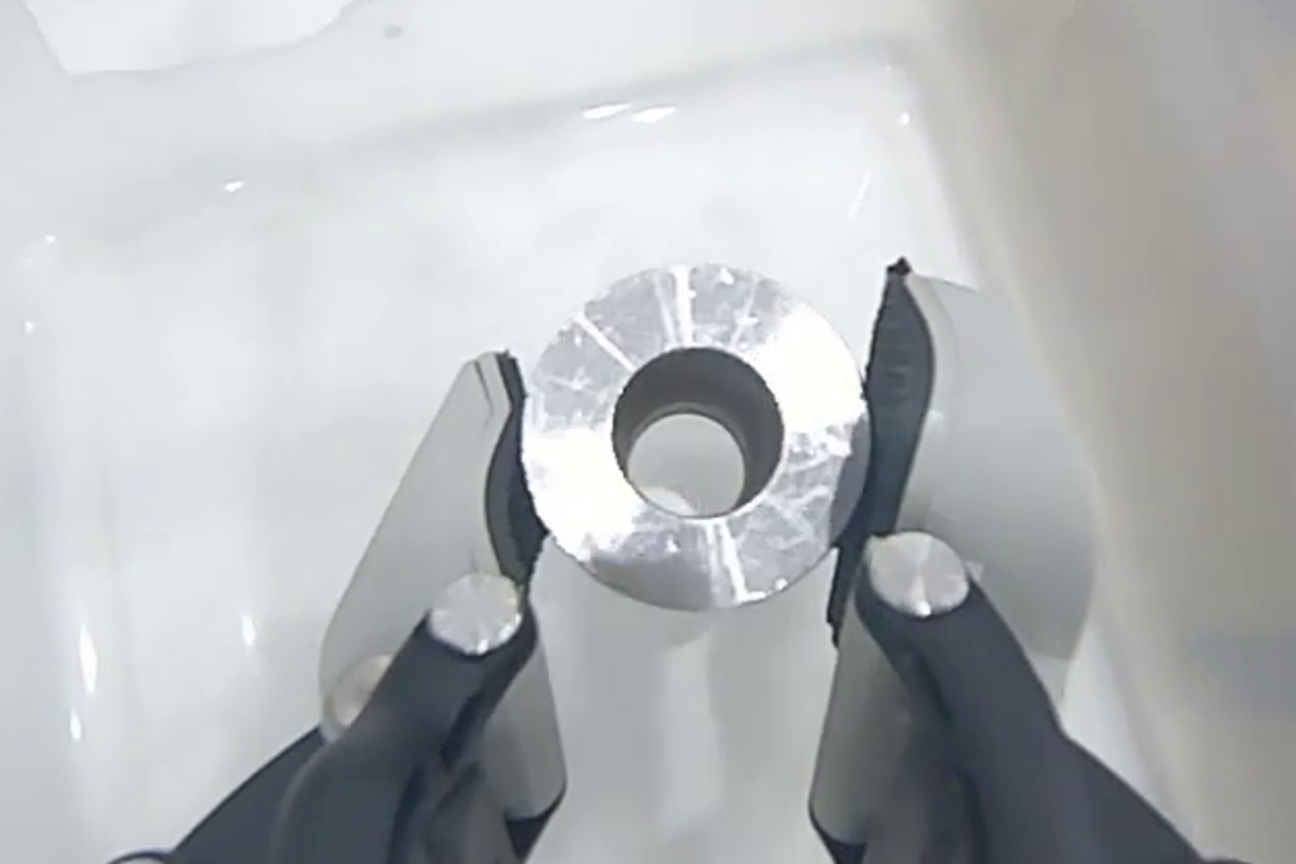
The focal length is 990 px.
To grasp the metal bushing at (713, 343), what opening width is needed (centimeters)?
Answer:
3.7 centimeters
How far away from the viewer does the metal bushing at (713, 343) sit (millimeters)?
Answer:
113 millimeters
